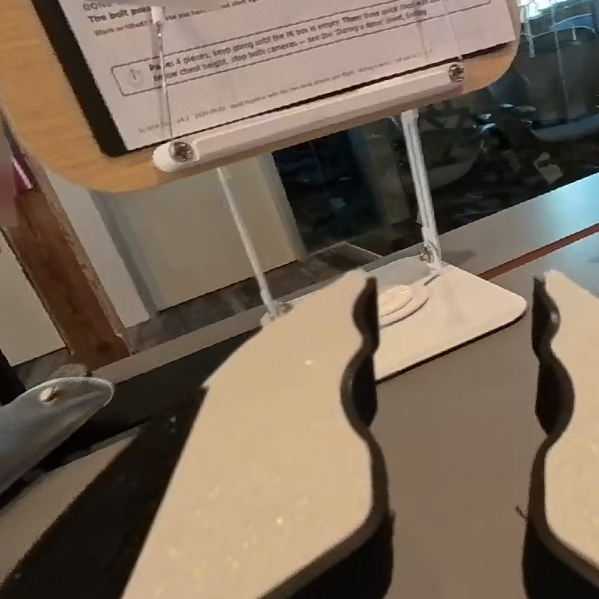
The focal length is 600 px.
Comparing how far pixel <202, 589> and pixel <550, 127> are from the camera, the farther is pixel <550, 127>.
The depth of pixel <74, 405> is 477 millimeters.
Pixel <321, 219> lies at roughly 4279 millimeters from the camera.
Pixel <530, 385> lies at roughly 304 millimeters from the camera.
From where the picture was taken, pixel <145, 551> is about 74 millimeters away.
